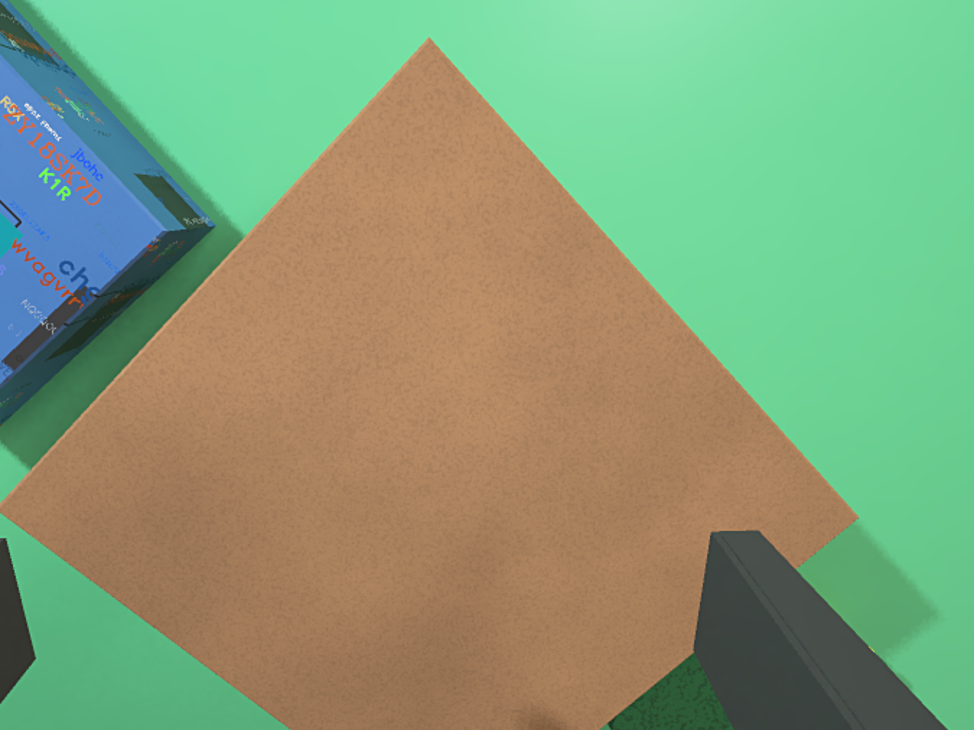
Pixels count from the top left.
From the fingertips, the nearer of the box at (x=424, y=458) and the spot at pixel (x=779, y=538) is the box at (x=424, y=458).
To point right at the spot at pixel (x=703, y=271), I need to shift 3.9 inches to the right and 0.8 inches up.
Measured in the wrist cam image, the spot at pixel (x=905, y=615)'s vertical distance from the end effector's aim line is 4.5 inches down.
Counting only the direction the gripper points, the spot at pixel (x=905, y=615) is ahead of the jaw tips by 5.5 inches.
